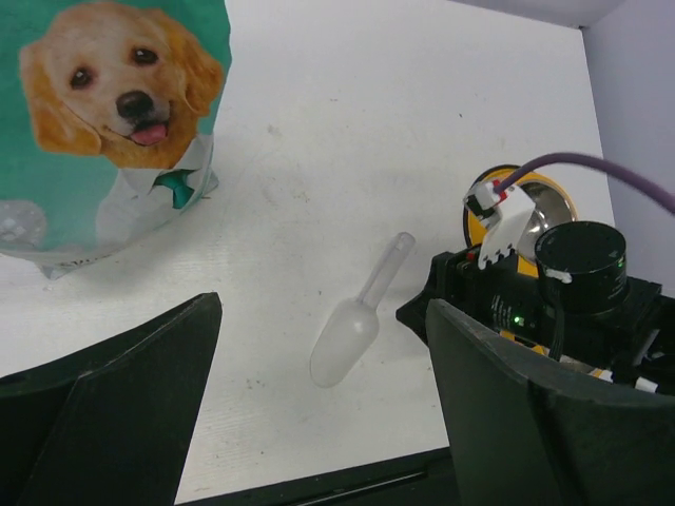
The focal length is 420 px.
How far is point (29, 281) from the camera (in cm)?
43.3
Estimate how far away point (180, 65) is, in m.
0.245
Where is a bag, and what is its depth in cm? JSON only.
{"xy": [111, 84], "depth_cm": 24.1}
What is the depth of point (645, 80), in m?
0.721
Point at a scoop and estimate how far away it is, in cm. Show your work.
Pixel: (352, 327)
Endpoints: (320, 386), (405, 233)
Size in pixels = sqrt((405 - 320)**2 + (386 - 233)**2) = 175 px
True size ~ 24.0 cm
Depth = focal length * true size / size in pixels = 420 * 24.0 / 175 = 57.6 cm
